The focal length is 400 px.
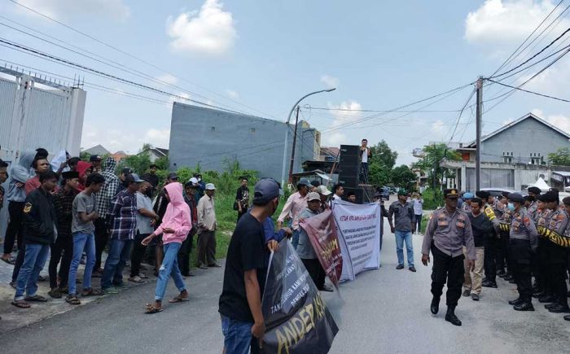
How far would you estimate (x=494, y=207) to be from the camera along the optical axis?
29.9ft

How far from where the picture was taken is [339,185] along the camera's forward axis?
9547mm

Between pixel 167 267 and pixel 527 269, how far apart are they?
5.56 m

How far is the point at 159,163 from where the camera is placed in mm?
40219

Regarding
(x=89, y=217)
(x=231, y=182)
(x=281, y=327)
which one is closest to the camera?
(x=281, y=327)

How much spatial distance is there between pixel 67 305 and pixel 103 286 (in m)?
0.79

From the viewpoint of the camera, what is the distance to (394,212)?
365 inches

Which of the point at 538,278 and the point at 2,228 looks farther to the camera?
the point at 2,228

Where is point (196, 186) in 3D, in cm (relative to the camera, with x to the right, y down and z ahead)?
(-167, 18, 748)

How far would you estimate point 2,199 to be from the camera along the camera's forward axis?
21.1ft

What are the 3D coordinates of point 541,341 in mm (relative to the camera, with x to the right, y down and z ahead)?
(3225, 2065, 4969)

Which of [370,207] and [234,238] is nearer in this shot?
[234,238]

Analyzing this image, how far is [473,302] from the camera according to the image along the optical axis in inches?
269

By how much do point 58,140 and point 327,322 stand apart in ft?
32.1

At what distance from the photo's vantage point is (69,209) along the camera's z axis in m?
5.88

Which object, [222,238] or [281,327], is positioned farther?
[222,238]

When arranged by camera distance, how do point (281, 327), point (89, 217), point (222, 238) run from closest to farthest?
point (281, 327), point (89, 217), point (222, 238)

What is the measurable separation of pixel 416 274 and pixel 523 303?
2465mm

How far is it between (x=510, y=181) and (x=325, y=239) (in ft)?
97.9

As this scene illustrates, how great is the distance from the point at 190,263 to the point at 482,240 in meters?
6.14

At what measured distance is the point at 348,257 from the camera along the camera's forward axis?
7.61 m

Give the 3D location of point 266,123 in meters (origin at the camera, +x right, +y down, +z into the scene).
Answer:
(-1.90, -5.58, 41.06)

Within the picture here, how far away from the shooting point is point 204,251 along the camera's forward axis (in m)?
8.80
